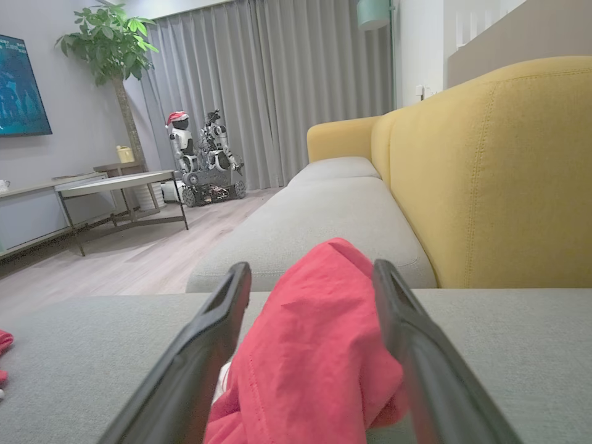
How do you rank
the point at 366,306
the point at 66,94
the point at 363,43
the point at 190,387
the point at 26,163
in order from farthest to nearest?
the point at 363,43 > the point at 66,94 > the point at 26,163 > the point at 366,306 > the point at 190,387

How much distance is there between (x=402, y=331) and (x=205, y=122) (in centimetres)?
416.5

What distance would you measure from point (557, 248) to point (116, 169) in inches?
125.99

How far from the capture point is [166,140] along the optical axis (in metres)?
4.039

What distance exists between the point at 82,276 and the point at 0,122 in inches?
56.32

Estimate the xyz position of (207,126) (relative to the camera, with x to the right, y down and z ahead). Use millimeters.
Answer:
(-970, -1050, 3482)

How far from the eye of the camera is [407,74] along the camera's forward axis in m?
2.598

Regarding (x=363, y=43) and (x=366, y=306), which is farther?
(x=363, y=43)

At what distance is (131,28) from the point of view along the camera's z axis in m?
3.095

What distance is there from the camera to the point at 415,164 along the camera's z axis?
0.849m

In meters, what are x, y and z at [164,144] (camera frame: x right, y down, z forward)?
(-1.679, -0.987, 4.054)

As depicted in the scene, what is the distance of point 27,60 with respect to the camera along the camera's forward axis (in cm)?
242.5

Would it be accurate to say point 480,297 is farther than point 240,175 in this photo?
No

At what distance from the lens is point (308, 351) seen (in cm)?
18.5

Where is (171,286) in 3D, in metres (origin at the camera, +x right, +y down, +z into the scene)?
(-0.587, 0.305, 1.434)

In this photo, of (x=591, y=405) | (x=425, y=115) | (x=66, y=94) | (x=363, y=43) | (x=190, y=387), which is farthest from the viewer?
(x=363, y=43)

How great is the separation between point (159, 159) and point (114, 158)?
806mm

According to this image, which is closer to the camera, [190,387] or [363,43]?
[190,387]

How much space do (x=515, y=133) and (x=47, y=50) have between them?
11.668ft

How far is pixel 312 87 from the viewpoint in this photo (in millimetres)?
3572

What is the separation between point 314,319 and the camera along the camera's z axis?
193mm

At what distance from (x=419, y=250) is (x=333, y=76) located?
3.306 m

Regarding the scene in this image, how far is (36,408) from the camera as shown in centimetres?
28.7
